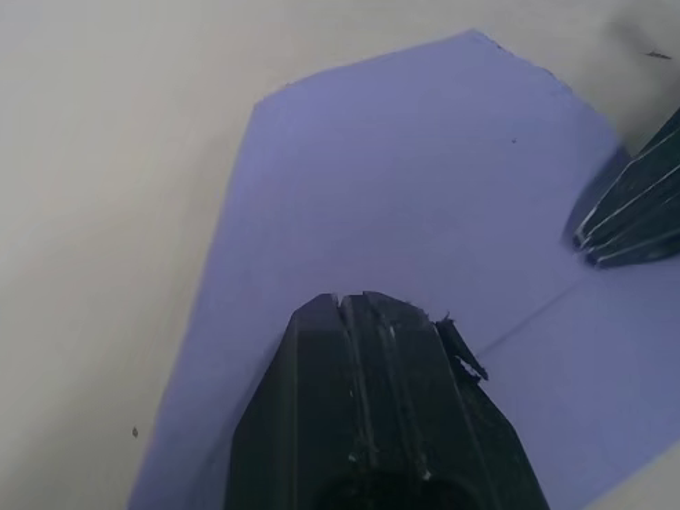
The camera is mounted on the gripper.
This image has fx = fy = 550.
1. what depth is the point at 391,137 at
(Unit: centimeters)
Approx. 11.6 centimeters.
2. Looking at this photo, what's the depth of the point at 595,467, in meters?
Approx. 0.089 meters.
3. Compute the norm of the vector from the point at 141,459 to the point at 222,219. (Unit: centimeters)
Approx. 4.5 centimeters.
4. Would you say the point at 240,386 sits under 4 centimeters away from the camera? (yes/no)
No.
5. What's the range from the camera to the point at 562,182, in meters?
Approx. 0.119 meters.
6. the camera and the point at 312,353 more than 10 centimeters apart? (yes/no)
No.
